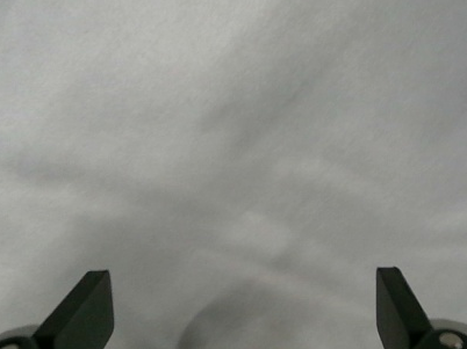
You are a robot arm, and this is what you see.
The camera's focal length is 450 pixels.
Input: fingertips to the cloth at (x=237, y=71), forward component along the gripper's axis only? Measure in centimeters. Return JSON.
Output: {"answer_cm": 6.2}
